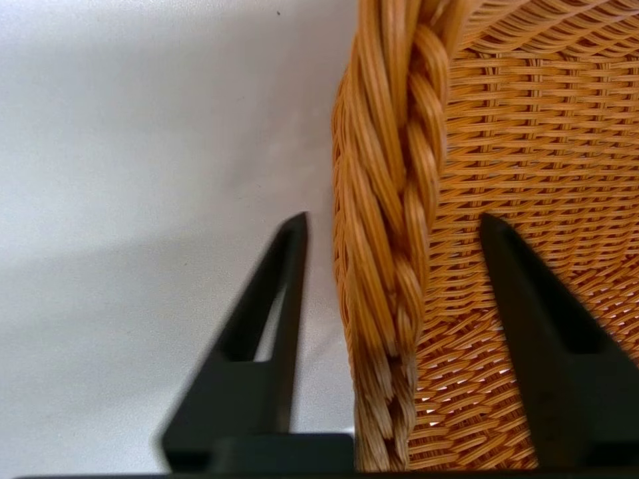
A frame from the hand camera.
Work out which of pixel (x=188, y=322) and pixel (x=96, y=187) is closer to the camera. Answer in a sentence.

Pixel (x=96, y=187) is the nearer one.

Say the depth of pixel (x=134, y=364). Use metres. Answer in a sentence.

The camera is 0.157 m from pixel (x=134, y=364).

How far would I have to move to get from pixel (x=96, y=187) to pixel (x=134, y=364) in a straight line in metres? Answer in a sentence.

They're about 0.064 m apart.

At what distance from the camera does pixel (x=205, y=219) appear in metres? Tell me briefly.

Close to 0.146 m.

